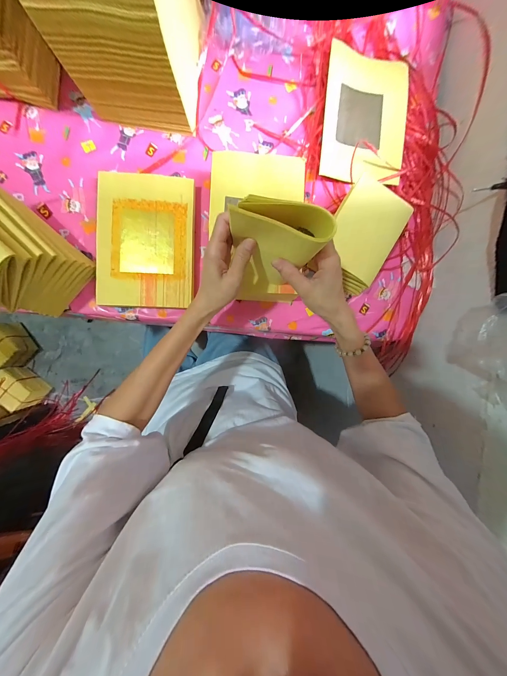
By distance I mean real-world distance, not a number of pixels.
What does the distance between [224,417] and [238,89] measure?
625 millimetres

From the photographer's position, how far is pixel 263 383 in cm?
54.3

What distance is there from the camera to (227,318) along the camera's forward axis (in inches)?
17.24

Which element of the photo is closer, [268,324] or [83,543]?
[83,543]

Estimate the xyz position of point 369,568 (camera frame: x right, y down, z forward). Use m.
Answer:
(0.089, 0.177, 0.176)

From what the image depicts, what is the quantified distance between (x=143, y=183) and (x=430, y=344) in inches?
23.65

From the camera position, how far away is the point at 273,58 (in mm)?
432

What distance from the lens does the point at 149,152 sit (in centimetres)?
42.2

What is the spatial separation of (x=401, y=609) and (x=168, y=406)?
0.498 m

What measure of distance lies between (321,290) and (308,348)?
0.801m

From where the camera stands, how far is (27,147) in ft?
1.314

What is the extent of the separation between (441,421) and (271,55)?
738mm

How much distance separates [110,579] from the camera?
6.89 inches

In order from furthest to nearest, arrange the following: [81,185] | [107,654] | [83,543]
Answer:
[81,185] → [83,543] → [107,654]

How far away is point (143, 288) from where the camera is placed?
401 millimetres

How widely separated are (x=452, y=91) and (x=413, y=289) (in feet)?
1.300

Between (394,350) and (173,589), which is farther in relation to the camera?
(394,350)

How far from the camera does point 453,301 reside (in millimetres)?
402

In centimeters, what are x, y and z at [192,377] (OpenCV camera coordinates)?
(-15.5, 10.0, 58.6)

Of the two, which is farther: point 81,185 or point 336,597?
point 81,185

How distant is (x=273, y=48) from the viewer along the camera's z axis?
0.431 m

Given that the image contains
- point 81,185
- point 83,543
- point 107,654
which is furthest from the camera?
point 81,185

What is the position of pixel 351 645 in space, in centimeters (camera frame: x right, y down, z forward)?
(5.7, 17.8, 13.3)
